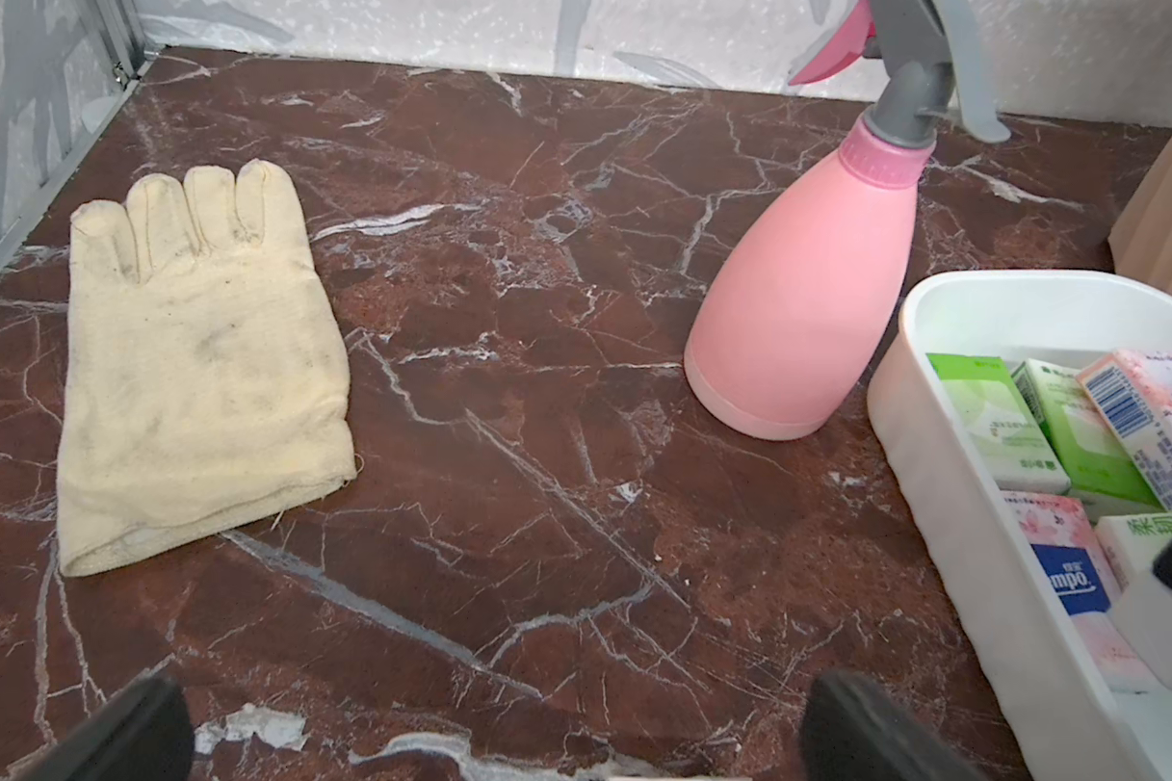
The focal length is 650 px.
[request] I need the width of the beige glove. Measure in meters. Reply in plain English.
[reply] Just about 0.142 m.
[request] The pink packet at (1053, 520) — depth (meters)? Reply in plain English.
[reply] 0.285 m from the camera.
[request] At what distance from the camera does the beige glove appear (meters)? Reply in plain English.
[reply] Roughly 0.320 m from the viewpoint.
